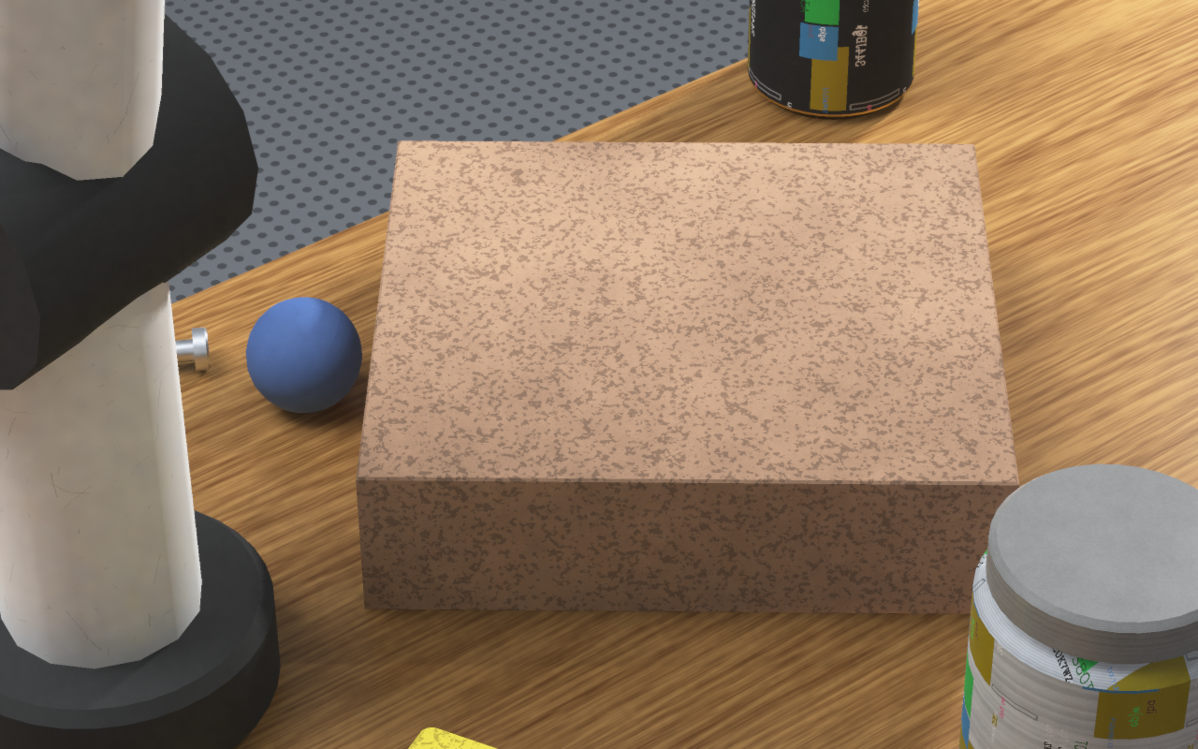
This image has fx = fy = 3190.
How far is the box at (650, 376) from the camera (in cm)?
103.0
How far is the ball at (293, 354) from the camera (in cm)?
108.2
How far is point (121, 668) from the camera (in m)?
0.952
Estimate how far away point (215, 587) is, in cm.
98.0
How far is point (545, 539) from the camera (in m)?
1.003
